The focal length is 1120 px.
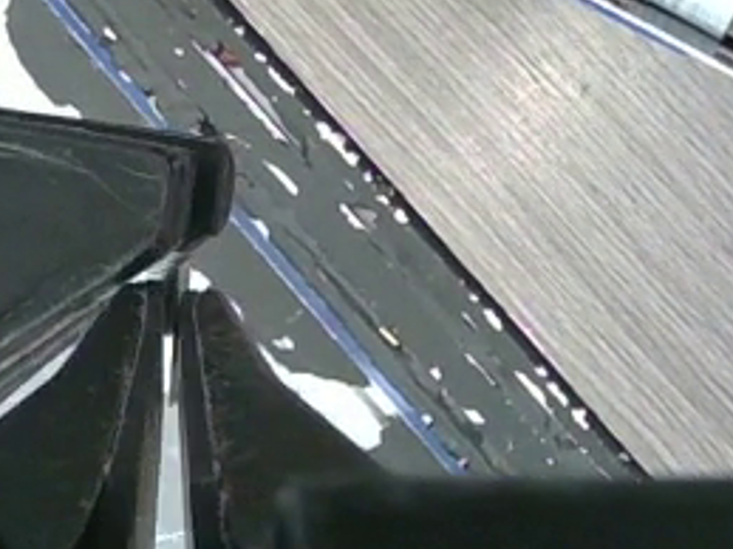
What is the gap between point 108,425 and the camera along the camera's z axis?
94 mm

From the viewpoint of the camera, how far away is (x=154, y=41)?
0.332 metres

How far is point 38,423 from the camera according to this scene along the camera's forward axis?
0.302ft

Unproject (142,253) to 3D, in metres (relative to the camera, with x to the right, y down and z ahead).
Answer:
(-0.028, -0.003, 0.137)

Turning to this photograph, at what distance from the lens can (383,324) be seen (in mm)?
340

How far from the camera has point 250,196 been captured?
0.347 metres

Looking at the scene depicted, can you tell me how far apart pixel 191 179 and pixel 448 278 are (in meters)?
0.177

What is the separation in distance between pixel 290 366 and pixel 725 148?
187 millimetres

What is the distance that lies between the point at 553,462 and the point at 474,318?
48mm

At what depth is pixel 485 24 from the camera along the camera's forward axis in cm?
25.1

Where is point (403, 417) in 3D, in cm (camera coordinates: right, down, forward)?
(1.0, 4.4, 35.9)

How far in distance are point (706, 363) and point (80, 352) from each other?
19.1 cm

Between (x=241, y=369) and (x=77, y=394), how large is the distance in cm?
1.7

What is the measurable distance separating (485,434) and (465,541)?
30.8cm

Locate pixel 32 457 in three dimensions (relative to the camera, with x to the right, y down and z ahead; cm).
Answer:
(-2.6, 1.4, 8.4)

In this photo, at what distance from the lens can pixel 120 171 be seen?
0.442ft

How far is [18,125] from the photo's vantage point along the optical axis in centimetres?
13.7

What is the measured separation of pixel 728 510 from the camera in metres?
0.037
